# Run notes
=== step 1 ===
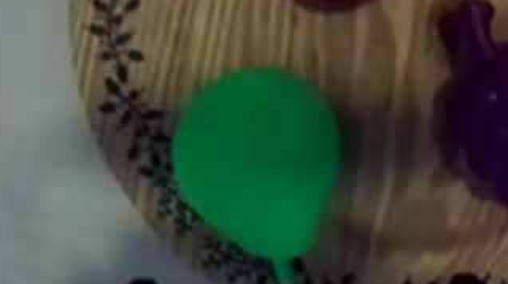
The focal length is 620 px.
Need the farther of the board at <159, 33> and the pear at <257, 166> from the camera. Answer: the board
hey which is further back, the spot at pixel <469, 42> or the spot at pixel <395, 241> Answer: the spot at pixel <395, 241>
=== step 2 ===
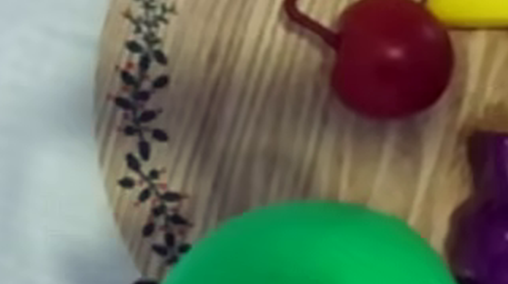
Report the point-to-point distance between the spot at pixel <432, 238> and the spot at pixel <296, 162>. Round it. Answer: roughly 7 cm
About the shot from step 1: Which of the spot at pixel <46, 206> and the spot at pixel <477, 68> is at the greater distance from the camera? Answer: the spot at pixel <46, 206>
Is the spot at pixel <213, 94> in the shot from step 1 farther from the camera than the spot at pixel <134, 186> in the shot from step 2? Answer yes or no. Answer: no
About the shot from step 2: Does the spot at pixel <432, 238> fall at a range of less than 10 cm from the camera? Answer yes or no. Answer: no
